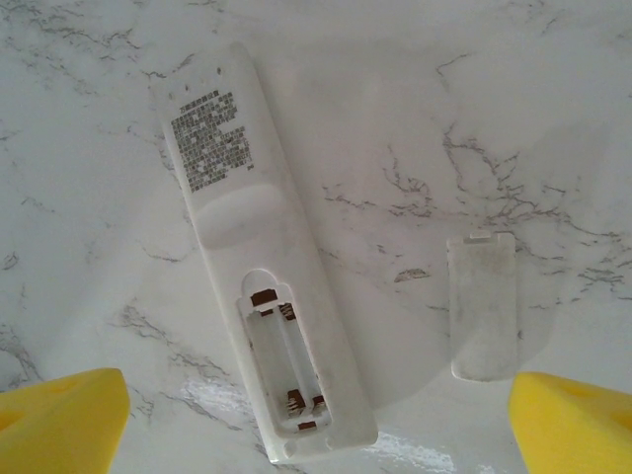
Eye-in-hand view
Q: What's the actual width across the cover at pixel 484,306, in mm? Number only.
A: 25
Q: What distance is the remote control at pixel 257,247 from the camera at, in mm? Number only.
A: 163
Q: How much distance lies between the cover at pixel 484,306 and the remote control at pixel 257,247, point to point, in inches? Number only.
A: 3.7
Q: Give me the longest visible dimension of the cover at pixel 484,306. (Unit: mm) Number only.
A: 60
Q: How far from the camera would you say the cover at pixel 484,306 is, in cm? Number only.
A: 15.2
